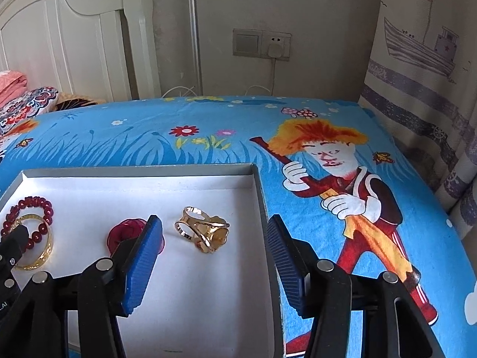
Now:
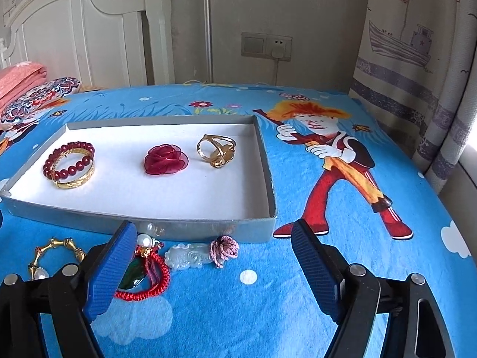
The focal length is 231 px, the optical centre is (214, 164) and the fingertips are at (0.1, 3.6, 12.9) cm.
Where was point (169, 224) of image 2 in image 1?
out of view
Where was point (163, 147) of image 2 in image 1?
[132, 223]
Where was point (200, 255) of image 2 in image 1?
out of view
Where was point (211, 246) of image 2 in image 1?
out of view
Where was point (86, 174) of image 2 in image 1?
[42, 252]
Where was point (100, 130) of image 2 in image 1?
[60, 180]
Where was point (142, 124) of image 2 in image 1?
[106, 175]
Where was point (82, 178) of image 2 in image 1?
[38, 257]
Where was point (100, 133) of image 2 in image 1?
[61, 183]
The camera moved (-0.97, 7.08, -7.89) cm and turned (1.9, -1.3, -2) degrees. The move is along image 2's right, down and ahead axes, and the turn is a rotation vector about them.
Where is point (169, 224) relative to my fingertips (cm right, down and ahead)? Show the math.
Match in image 1: out of view, so can't triangulate
Estimated depth ≈ 16.4 cm
Right of the camera ≈ -3.3 cm
Down from the camera ≈ 4.4 cm
From the fingertips = (right, down, depth) − fingertips = (-3.3, 4.4, 16.4) − (0.1, 3.6, 12.9) = (-3.4, 0.8, 3.5) cm
Is that point where the fingertips would close? no
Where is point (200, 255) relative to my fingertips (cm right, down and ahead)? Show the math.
Match in image 1: out of view, so can't triangulate
Estimated depth ≈ 15.7 cm
Right of the camera ≈ -1.0 cm
Down from the camera ≈ 6.6 cm
From the fingertips = (right, down, depth) − fingertips = (-1.0, 6.6, 15.7) − (0.1, 3.6, 12.9) = (-1.1, 3.0, 2.8) cm
Is that point where the fingertips would close? no
